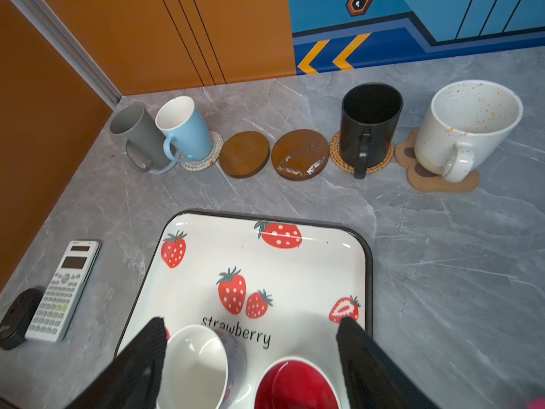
Camera-to-tray at 311,273 range? -> The distance from the camera to the tray at 311,273 comes out to 34.7 cm.
Between pixel 207,182 and pixel 460,166, which is further from where the shot was taken? -> As for pixel 460,166 and pixel 207,182, the farther away is pixel 207,182.
distance camera pixel 244,380 -> From where the picture was taken, pixel 244,380 is about 30.0 cm away.
What distance is pixel 230,80 from the camera at? -> Looking through the camera, pixel 230,80 is about 63.7 cm away.
Give an estimate of the distance between pixel 244,380 and the tray at 311,273. -> The direct distance between pixel 244,380 and the tray at 311,273 works out to 15.7 cm.
How far is pixel 230,80 away from pixel 303,190? -> A string stretched from pixel 230,80 to pixel 303,190 would measure 41.5 cm.
Does pixel 89,287 or pixel 114,211 sit farther from the camera? -> Of the two, pixel 89,287 and pixel 114,211, the farther is pixel 114,211.
Find the depth of pixel 303,190. -> In camera coordinates, pixel 303,190 has a depth of 41.7 cm.
